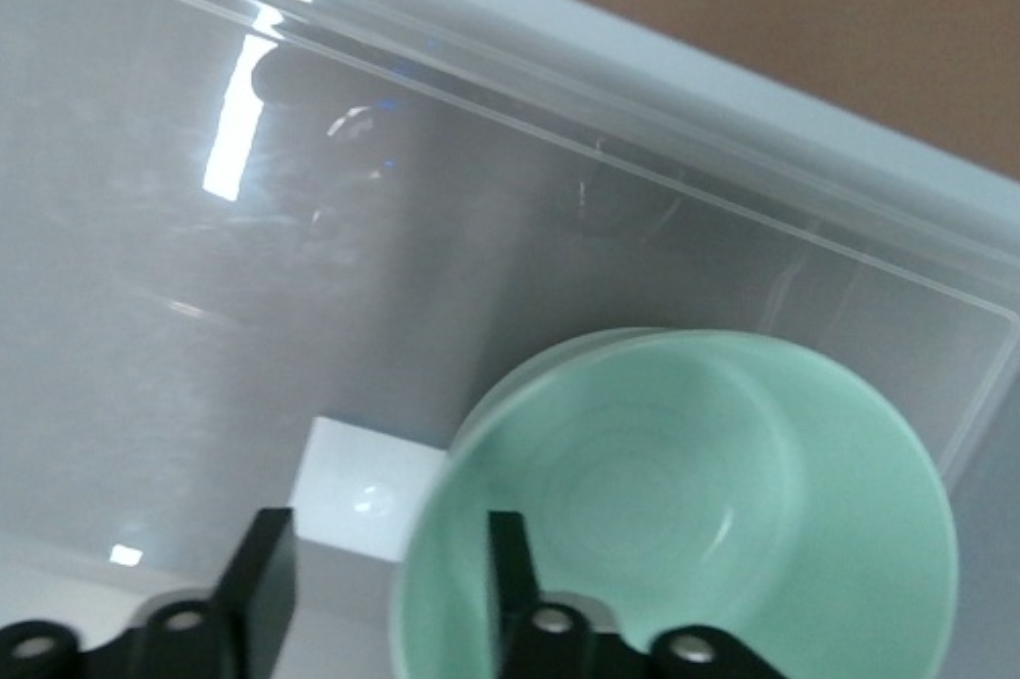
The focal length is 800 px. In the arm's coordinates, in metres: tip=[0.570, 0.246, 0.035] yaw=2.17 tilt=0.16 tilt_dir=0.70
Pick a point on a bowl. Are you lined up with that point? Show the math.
Bowl: pixel (700, 514)
Going straight down, the gripper lands at: (397, 449)
Gap right in the picture ≈ 0.083 m
Gap up in the picture ≈ -0.025 m
Picture right, in the arm's axes = (cos(yaw), sin(yaw)) = (cos(2.17), sin(2.17)) = (-0.564, 0.826)
Picture up, in the arm's axes = (-sin(yaw), cos(yaw)) = (-0.826, -0.564)
Move = gap right × picture right + gap up × picture up = 0.083 × (-0.564, 0.826) + (-0.025) × (-0.826, -0.564) = (-0.026, 0.083) m
New position = tip + move = (0.570, 0.246) + (-0.026, 0.083) = (0.544, 0.329) m
Length of the move = √((-0.026)² + 0.083²) = 0.087 m
Lined up (within 0.02 m)? 0.087 ≥ 0.02, so no
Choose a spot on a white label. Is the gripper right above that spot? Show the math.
White label: pixel (362, 491)
Going straight down, the gripper lands at: (397, 449)
Gap right in the picture ≈ -0.009 m
Gap up in the picture ≈ -0.012 m
Picture right, in the arm's axes = (cos(yaw), sin(yaw)) = (cos(2.17), sin(2.17)) = (-0.564, 0.826)
Picture up, in the arm's axes = (-sin(yaw), cos(yaw)) = (-0.826, -0.564)
Move = gap right × picture right + gap up × picture up = -0.009 × (-0.564, 0.826) + (-0.012) × (-0.826, -0.564) = (0.015, -0.001) m
New position = tip + move = (0.570, 0.246) + (0.015, -0.001) = (0.585, 0.245) m
Length of the move = √(0.015² + (-0.001)²) = 0.015 m
Lined up (within 0.02 m)? 0.015 < 0.02, so yes
